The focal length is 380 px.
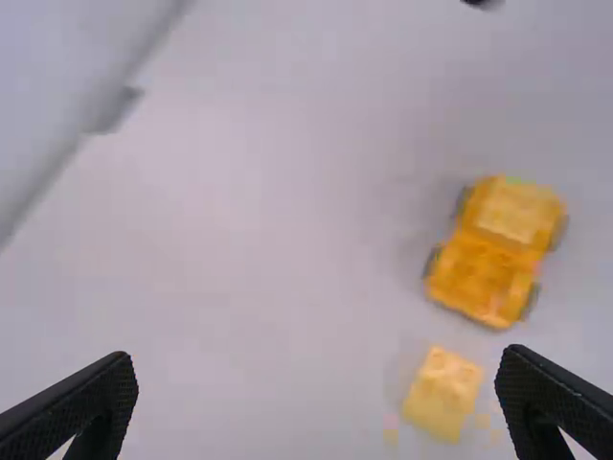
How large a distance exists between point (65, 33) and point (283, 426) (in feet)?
1.421

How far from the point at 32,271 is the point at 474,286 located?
39.5 centimetres

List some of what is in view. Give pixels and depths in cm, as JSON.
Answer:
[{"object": "yellow block", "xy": [443, 394], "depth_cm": 21.2}]

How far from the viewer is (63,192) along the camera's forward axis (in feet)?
1.291

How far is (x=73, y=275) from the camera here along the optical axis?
0.344 metres

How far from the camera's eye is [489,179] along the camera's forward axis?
0.808 feet

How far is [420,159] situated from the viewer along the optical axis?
0.983 feet

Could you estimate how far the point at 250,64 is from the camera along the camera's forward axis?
396mm

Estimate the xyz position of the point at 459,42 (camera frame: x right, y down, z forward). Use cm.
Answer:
(13.1, -17.3, 33.6)

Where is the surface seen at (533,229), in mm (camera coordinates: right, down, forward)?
(129, -2, 219)

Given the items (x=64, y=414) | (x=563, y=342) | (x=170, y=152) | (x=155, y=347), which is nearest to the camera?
(x=64, y=414)

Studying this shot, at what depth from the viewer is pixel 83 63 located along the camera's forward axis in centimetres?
40.8

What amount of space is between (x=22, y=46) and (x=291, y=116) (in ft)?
0.884

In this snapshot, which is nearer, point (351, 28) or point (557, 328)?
point (557, 328)

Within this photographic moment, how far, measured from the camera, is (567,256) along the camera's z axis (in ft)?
0.799

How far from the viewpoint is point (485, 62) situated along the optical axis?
1.053ft

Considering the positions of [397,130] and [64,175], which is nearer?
[397,130]

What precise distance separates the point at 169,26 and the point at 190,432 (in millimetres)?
469
